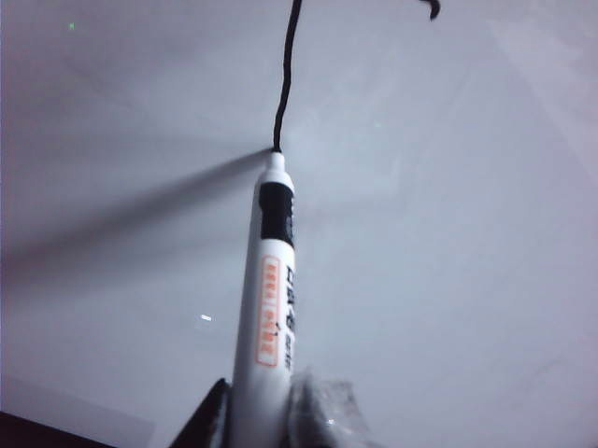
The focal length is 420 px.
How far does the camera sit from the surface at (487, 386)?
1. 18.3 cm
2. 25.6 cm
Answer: 2
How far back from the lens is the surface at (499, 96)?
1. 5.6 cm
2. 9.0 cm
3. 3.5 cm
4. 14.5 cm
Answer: 4
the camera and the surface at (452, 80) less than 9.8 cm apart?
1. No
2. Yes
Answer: 1
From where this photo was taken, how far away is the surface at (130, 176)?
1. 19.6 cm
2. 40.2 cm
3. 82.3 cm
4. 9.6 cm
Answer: 1
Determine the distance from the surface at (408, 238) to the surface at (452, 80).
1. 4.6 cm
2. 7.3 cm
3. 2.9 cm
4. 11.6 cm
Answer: 2
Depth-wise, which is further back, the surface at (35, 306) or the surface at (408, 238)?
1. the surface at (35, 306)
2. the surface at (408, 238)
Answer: 1
